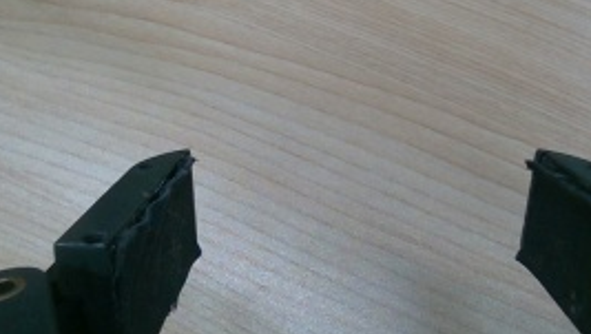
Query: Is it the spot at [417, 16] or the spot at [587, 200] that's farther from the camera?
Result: spot at [417, 16]
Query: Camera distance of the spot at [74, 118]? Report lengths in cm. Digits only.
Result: 16
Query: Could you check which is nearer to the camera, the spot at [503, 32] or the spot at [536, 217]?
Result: spot at [536, 217]
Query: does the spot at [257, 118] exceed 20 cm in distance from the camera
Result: No.
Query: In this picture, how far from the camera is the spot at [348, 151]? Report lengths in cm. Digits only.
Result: 15
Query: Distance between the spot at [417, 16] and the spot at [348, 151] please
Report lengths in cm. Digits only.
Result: 7
